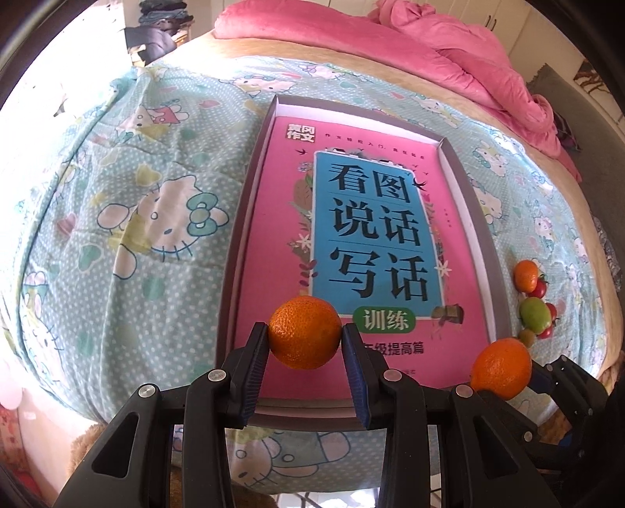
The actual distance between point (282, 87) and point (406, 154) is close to 20.4 cm.
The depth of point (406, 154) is 24.4 cm.
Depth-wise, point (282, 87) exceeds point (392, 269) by 9.9 cm.
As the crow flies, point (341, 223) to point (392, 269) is 5.5 cm.
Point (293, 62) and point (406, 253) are 41.4 cm apart.
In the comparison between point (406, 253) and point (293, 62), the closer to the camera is point (406, 253).
